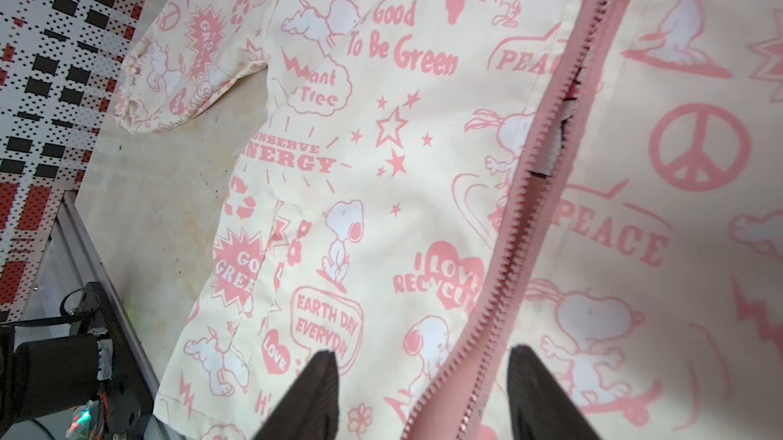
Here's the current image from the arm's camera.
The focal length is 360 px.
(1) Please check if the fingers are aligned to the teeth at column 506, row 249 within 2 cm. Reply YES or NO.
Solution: NO
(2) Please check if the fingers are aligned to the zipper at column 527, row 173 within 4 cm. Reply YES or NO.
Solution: NO
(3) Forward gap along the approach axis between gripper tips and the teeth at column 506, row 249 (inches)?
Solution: around 2.7 in
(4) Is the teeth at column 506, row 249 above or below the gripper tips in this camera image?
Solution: above
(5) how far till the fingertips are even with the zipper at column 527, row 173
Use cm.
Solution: around 8.1 cm
